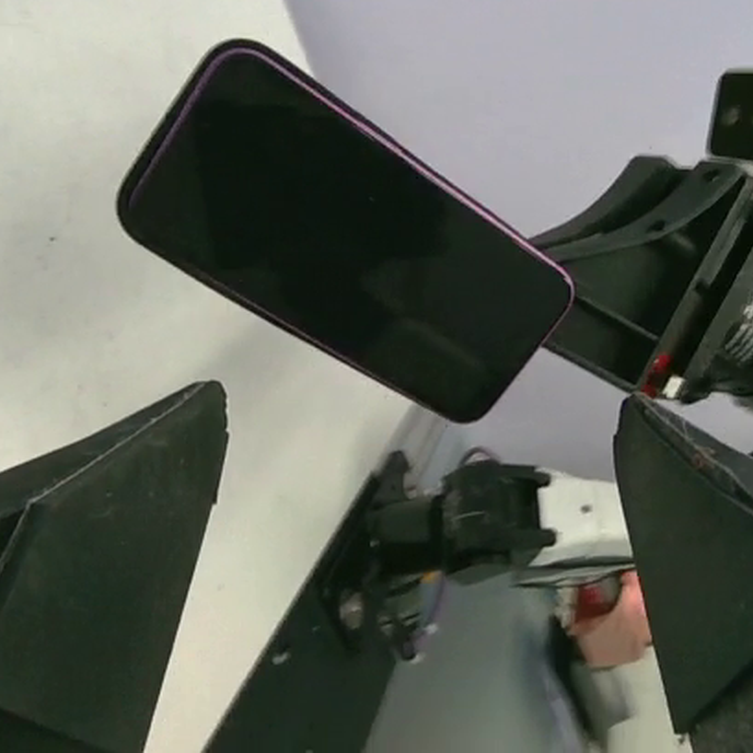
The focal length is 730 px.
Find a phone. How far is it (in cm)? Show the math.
Location: (267, 190)
Edge pixels: (165, 119), (528, 361)
Size in the image = √((528 - 165)² + (361 - 119)²) = 436 px
Physical size ≈ 14.5 cm
Distance = focal length · physical size / size in the image = 730 · 14.5 / 436 = 24.3 cm
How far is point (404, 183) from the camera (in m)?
0.23
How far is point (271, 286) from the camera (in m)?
0.24
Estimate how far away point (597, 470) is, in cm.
90.1
